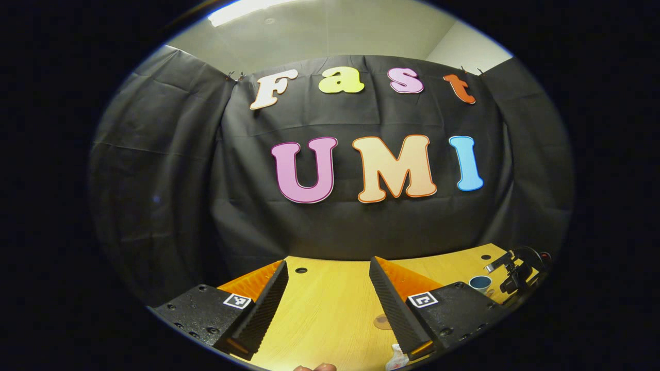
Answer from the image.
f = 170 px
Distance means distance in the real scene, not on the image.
Let me check the distance from the spot at (280, 93) to the spot at (448, 105). No need to be exact. Don't use digits.
Eighty-seven centimetres

distance camera the spot at (259, 74)
No need to be exact. Don't use digits.
Seventy-two centimetres

Of the spot at (452, 120) and the spot at (239, 235), which sits deeper in the scene?
The spot at (239, 235)

What depth does the camera see the spot at (448, 105) at? No need to be exact. Don't use digits.
Fifty-six centimetres

